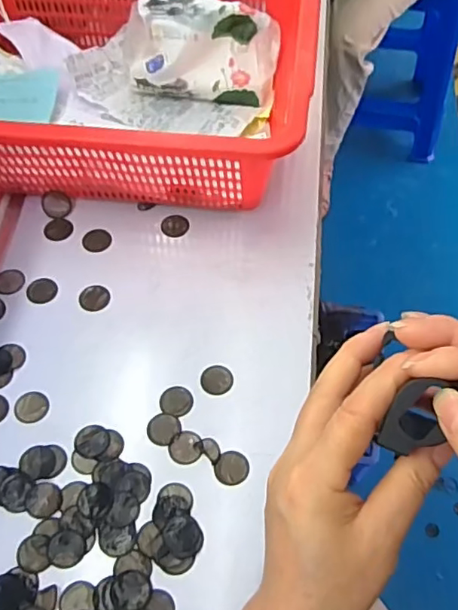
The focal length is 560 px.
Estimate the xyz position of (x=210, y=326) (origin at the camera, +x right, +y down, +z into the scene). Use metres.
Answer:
(-0.016, 0.021, 0.509)

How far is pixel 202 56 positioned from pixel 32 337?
1.089ft

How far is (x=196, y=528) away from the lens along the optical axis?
409 mm

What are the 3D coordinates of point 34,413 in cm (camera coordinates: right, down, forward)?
(-16.1, 9.2, 46.4)

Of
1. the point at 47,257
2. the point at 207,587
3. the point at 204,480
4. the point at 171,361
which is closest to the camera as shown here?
the point at 207,587

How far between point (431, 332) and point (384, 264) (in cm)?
120.8

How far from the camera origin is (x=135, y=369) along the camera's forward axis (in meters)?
0.485

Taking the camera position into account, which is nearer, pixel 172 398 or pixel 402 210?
pixel 172 398

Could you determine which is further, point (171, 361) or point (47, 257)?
point (47, 257)

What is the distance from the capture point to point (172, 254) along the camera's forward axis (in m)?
0.552

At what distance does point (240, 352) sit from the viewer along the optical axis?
0.491m

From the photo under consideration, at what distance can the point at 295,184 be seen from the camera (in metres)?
0.596

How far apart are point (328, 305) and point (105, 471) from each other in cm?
79.7

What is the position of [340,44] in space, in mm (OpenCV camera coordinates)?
(225, -513, 1169)

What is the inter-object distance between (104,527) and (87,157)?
0.340m

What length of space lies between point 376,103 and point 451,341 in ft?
4.546

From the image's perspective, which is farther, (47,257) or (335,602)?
(47,257)

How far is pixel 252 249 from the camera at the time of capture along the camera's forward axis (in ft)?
1.812

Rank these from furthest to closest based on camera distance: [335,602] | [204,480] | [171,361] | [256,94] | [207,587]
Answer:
[256,94]
[171,361]
[204,480]
[207,587]
[335,602]

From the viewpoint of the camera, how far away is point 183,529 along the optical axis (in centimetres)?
40.8

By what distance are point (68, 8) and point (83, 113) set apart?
0.166 metres

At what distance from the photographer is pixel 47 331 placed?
506mm

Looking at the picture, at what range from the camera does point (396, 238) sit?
1.451 meters
